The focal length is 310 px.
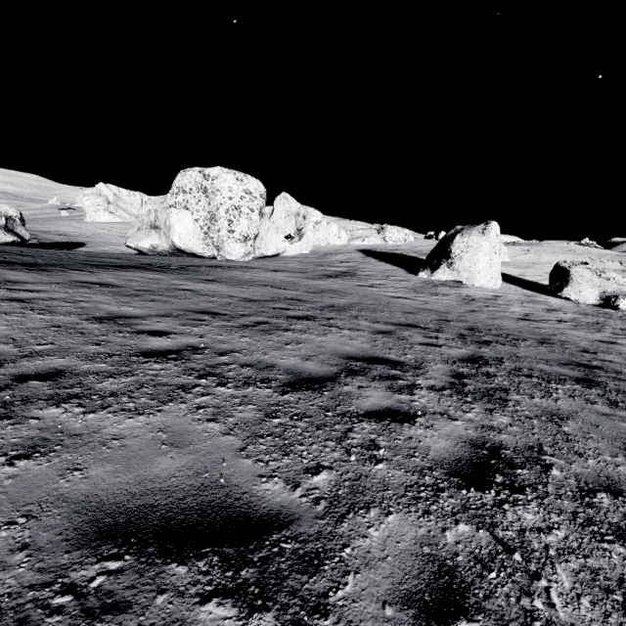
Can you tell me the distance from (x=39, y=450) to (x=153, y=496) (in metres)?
1.03

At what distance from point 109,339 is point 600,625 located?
18.7 ft

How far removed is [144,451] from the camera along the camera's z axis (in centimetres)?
248

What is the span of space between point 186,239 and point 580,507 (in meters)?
26.5

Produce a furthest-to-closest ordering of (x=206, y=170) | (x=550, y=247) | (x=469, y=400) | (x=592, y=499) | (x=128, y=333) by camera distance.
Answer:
(x=550, y=247) → (x=206, y=170) → (x=128, y=333) → (x=469, y=400) → (x=592, y=499)

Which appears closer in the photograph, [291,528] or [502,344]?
[291,528]

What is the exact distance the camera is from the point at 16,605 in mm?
1402

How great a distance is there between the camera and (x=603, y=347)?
10312 millimetres

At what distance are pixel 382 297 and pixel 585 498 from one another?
39.9 ft

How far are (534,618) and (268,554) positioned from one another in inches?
57.0

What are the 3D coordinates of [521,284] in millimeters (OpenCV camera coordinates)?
(17191, -2375, 25766)

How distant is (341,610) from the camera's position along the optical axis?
1559 millimetres

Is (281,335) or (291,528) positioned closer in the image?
(291,528)

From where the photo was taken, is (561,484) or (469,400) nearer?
(561,484)

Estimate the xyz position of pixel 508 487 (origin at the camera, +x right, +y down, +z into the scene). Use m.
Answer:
(1.67, 1.49, 2.67)

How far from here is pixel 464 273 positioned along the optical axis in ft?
74.5

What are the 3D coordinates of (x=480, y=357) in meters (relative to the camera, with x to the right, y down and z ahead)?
(3.68, 0.98, 6.87)

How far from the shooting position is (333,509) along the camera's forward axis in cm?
218

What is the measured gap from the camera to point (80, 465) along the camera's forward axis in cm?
225

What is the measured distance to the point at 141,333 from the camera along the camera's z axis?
5258 millimetres

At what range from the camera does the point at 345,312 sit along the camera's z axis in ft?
32.4

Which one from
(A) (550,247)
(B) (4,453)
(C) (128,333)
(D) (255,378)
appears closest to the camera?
(B) (4,453)

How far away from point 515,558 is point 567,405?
3856 millimetres
